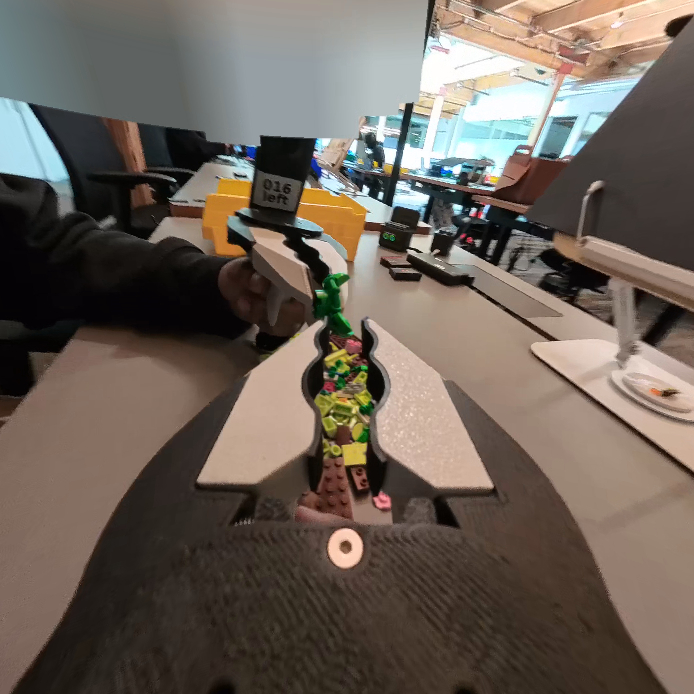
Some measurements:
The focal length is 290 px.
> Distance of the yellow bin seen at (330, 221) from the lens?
approximately 21.1 inches
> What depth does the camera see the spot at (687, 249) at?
approximately 9.8 inches
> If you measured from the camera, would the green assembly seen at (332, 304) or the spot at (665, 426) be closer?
the green assembly seen at (332, 304)
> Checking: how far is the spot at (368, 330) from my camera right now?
approximately 4.8 inches
